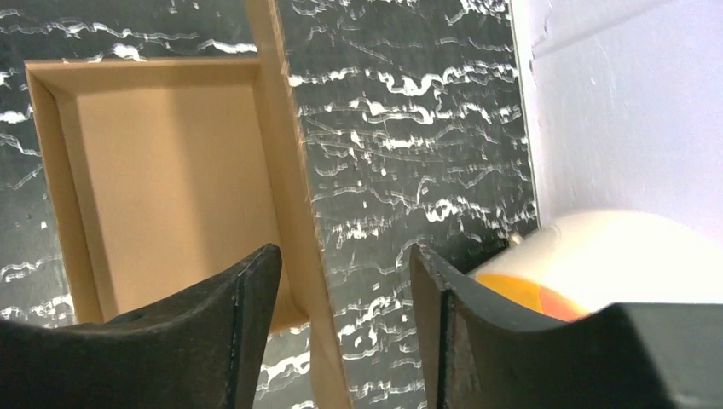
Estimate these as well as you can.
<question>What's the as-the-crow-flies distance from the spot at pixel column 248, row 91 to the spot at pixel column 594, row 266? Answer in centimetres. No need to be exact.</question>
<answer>39</answer>
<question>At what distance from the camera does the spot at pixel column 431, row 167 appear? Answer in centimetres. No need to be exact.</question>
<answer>50</answer>
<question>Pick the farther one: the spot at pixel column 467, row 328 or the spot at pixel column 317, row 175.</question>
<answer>spot at pixel column 317, row 175</answer>
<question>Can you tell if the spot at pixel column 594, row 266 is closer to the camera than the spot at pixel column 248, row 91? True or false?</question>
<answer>true</answer>
